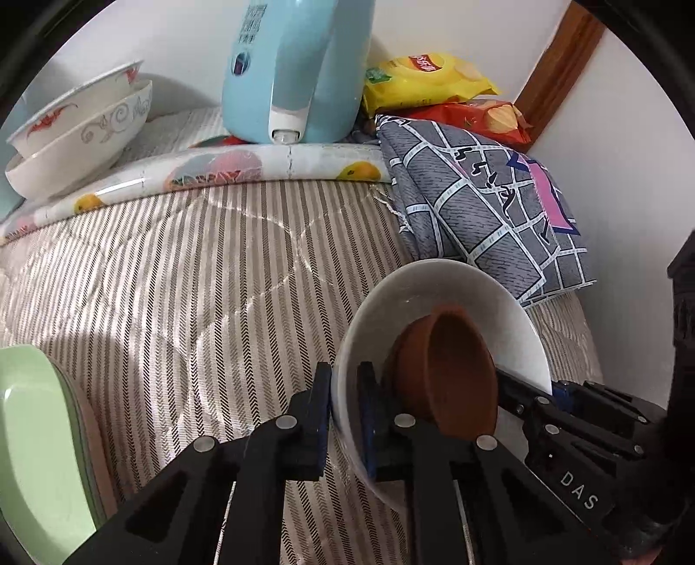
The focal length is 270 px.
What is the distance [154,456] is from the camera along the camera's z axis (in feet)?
0.32

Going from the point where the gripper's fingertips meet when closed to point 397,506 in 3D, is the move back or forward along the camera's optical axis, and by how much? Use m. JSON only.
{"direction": "back", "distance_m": 0.055}

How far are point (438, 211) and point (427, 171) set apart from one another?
0.098 feet

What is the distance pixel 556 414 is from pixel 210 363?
0.572 ft

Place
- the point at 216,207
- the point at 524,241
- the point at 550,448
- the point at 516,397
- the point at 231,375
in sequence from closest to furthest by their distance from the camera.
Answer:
the point at 550,448 → the point at 516,397 → the point at 231,375 → the point at 216,207 → the point at 524,241

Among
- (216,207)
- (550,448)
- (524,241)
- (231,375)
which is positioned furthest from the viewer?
(524,241)

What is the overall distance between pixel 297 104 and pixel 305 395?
7.75 inches

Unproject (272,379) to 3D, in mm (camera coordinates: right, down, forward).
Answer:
(-39, 42, 137)

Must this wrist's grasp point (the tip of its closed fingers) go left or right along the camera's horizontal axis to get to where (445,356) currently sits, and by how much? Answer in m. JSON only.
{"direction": "right", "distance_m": 0.052}

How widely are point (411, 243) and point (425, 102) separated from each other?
19.2cm

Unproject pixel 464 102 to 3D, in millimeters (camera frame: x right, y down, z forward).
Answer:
(143, -236, 225)

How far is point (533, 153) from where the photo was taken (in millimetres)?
365

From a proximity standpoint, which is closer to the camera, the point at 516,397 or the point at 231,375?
the point at 516,397

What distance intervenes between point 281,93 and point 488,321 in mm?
205

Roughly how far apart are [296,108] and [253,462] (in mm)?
223

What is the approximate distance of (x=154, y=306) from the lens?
0.14 metres

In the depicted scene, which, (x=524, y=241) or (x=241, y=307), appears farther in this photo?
(x=524, y=241)

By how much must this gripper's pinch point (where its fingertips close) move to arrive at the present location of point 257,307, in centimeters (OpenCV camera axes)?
(-5.1, -3.1, 2.2)

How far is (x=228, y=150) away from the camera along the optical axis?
0.17 metres

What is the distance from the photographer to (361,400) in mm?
93

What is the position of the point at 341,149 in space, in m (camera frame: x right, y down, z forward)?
(-0.002, -0.127, 0.196)

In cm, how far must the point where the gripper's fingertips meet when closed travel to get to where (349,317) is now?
4.2

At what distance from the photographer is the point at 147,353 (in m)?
0.12

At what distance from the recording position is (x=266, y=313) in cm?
15.3

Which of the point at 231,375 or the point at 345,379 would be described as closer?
the point at 345,379

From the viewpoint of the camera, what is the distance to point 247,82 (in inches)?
6.13

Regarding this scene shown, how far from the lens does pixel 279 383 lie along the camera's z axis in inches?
5.38
